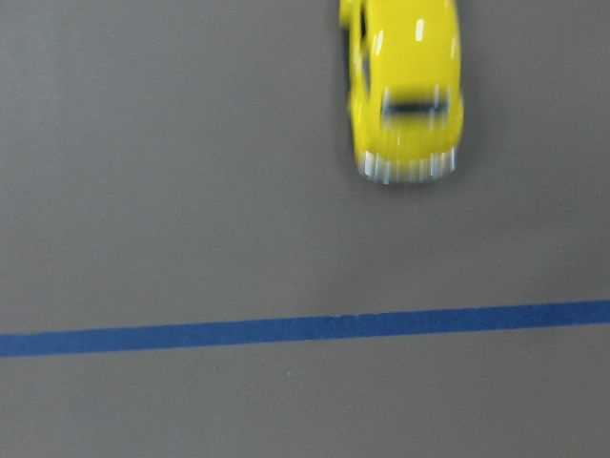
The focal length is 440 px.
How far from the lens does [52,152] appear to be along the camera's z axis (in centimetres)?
20.4

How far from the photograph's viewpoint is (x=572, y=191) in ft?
0.681

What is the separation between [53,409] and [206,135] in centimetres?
14.1

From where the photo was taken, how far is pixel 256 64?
210 mm

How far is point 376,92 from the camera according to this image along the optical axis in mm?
184

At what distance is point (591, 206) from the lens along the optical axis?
0.679ft

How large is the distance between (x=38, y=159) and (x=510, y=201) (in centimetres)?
21.9

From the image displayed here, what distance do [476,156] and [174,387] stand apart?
174 mm

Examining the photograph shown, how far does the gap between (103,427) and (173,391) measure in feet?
0.115

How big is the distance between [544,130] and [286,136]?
0.404ft

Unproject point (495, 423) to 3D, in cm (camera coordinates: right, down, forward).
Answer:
(8.6, 8.7, 20.0)

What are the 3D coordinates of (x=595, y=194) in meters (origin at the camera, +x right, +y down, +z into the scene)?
(0.137, -0.017, 0.208)

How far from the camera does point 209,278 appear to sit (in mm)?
201

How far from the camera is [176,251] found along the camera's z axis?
0.663 feet

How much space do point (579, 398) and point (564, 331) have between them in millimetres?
31

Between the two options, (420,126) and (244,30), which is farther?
(244,30)

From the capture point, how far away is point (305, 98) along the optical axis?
20.9 cm

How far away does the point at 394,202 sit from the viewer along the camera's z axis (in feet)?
0.672

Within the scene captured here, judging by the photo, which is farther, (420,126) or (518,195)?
(518,195)

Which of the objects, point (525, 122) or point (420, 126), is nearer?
point (420, 126)

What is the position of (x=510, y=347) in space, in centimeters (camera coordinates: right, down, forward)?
(9.4, 5.3, 20.2)
